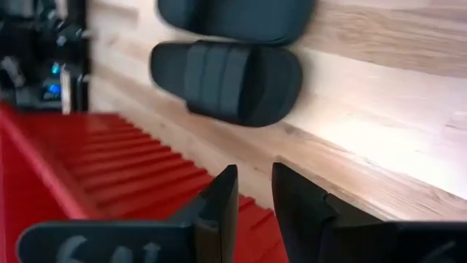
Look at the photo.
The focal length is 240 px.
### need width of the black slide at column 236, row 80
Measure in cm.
around 9 centimeters

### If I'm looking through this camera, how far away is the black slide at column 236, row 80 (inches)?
around 11 inches

